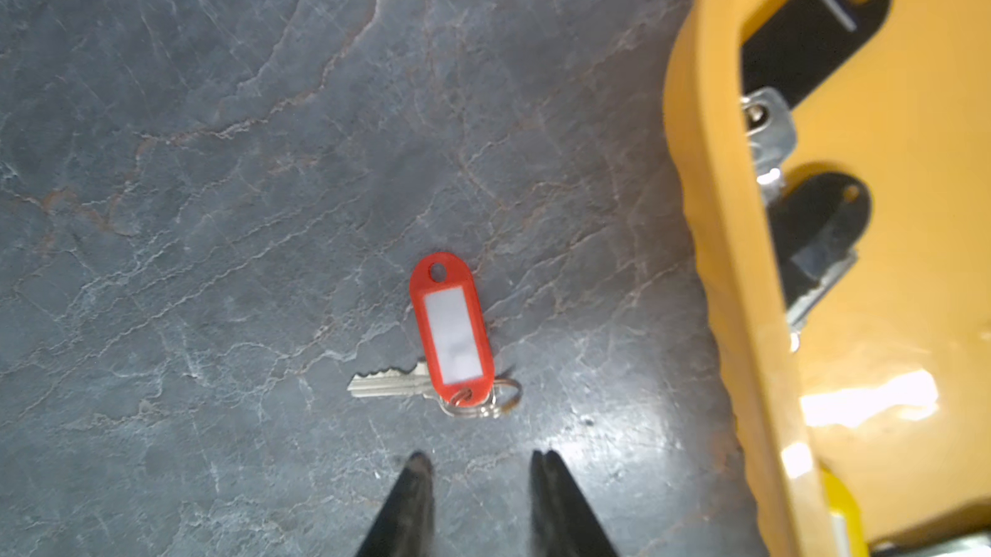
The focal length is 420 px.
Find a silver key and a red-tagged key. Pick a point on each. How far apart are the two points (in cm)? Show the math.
Silver key: pixel (395, 382), depth ≈ 14.8 cm
Red-tagged key: pixel (445, 301), depth ≈ 13.9 cm
Offset in the image plane ≈ 3.3 cm
Depth offset = 14.8 − 13.9 = 0.9 cm
Straight-line distance = √(offset in the image plane² + depth offset²) = √(3.3² + 0.9²) = 3.4 cm
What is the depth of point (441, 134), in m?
0.14
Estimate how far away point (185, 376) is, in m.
0.16
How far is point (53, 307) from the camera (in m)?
0.17
